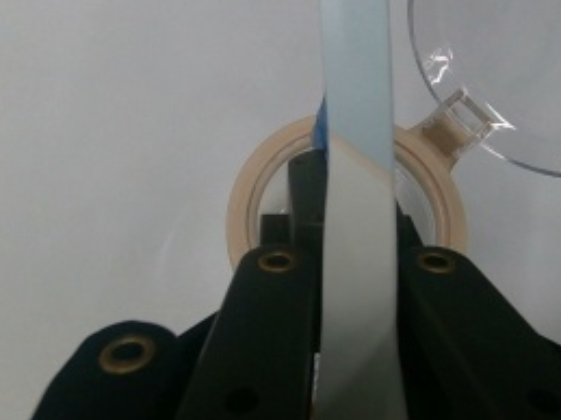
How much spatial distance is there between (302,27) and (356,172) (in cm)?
21.7

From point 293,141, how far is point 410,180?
0.143 ft

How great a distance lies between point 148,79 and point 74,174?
0.213ft

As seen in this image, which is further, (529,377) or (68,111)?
(68,111)

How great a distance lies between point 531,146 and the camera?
137mm

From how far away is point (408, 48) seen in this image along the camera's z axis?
0.27 metres

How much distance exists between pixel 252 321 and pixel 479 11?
0.29 meters

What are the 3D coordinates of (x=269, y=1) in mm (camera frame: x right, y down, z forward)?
(-6, -123, 275)

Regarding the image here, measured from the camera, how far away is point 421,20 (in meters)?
0.13

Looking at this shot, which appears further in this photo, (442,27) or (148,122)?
(148,122)

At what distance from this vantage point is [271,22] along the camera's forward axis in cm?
27.2

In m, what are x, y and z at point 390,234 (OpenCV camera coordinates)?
(0.019, 0.004, 0.078)

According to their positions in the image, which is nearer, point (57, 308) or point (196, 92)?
point (57, 308)

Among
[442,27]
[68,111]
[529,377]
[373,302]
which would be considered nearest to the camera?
[529,377]

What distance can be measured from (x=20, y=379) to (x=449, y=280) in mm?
223

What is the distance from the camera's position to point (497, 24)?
0.921 feet

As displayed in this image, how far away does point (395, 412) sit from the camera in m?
0.07

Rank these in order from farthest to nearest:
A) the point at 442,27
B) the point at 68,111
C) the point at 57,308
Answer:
the point at 68,111 > the point at 57,308 > the point at 442,27

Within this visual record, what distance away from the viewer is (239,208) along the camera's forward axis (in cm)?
15.3

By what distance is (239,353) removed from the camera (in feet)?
0.19

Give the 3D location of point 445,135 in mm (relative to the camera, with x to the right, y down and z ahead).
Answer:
(56, -26, 158)

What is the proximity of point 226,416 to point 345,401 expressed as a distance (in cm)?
2.6

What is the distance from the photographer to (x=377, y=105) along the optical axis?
0.08m
